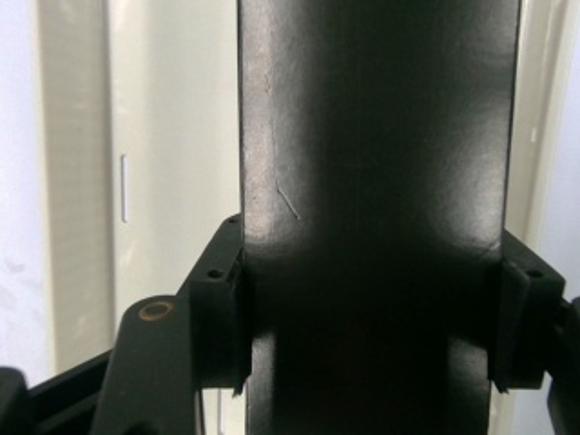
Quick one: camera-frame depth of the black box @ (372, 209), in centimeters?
Depth: 7.4 centimeters.
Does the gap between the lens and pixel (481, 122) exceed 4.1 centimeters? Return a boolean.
true
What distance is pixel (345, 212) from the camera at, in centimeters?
I'd say 7.4 centimeters.
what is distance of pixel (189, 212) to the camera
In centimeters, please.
Approximately 20.4 centimeters.
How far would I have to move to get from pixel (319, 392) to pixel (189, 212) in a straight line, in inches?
The distance is about 5.6 inches.
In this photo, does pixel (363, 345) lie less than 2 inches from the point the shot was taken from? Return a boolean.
false
